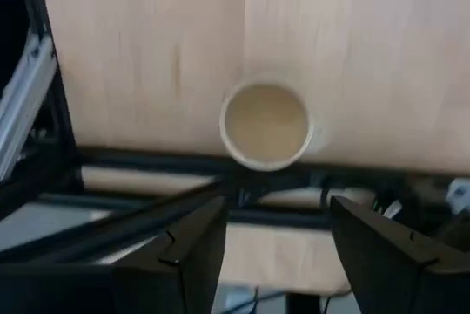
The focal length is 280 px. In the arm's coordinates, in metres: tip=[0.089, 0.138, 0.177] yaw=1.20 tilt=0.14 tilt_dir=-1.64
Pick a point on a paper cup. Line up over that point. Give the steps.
Paper cup: pixel (265, 124)
Where the gripper would land: (283, 142)
Gap right in the picture ~ -0.012 m
Gap up in the picture ~ 0.011 m
Picture right, in the arm's axes = (cos(yaw), sin(yaw)) = (cos(1.20), sin(1.20)) = (0.362, 0.932)
Picture up, in the arm's axes = (-sin(yaw), cos(yaw)) = (-0.932, 0.362)
Move = gap right * picture right + gap up * picture up = -0.012 * (0.362, 0.932) + 0.011 * (-0.932, 0.362) = (-0.015, -0.007) m
Target = tip + move = (0.089, 0.138) + (-0.015, -0.007) = (0.074, 0.131) m
Length of the move = sqrt((-0.015)**2 + (-0.007)**2) = 0.017 m
Lined up before the move (within 0.02 m)? 0.017 < 0.02, so yes
